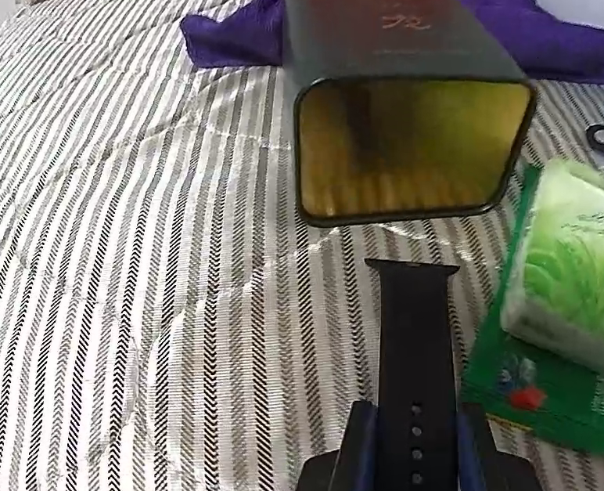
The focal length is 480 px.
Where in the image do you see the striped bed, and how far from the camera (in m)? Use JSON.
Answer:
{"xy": [33, 236], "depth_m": 0.187}

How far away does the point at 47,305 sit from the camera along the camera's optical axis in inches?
6.50

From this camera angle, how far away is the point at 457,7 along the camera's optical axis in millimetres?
175

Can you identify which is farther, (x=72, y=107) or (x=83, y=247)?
(x=72, y=107)

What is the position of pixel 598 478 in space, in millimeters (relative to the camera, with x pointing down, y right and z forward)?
(70, 87, 112)

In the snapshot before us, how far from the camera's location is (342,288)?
0.16 meters

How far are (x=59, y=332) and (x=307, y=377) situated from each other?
92 millimetres

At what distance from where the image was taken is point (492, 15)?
231mm

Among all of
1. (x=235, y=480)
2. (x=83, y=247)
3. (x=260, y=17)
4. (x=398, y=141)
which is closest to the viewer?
(x=235, y=480)

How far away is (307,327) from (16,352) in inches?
4.29

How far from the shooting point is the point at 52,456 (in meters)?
0.13

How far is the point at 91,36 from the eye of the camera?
318mm

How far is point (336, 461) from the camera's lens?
93mm

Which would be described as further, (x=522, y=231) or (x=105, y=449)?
(x=522, y=231)

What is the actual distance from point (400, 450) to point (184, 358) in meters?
0.08

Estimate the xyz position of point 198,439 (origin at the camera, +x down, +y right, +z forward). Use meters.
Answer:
(0.055, -0.033, 0.131)

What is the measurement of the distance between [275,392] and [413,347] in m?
0.04

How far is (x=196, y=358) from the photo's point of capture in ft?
0.49
